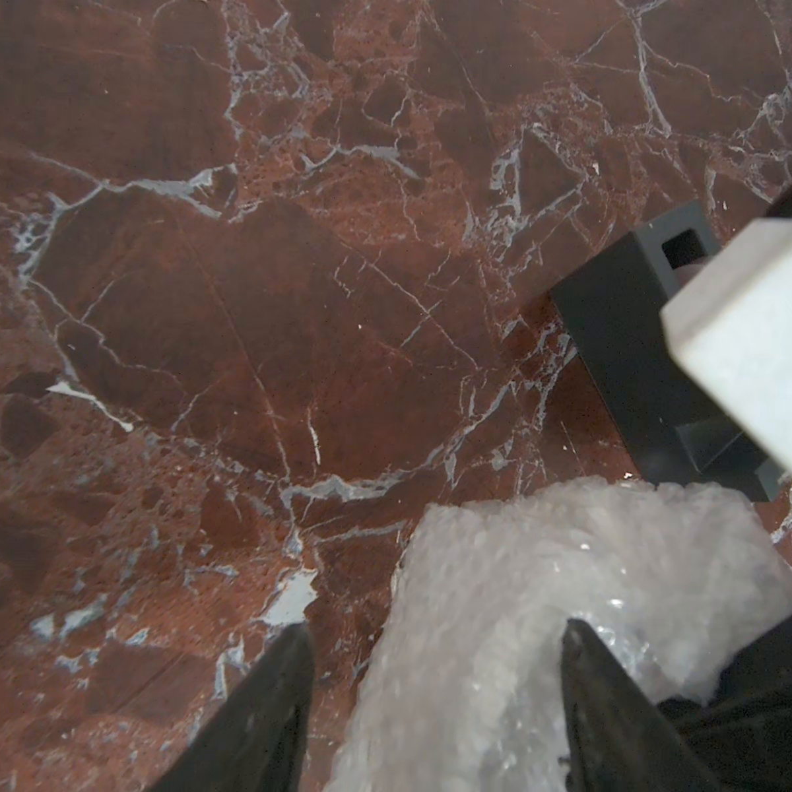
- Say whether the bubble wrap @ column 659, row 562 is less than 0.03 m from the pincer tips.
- Nope.
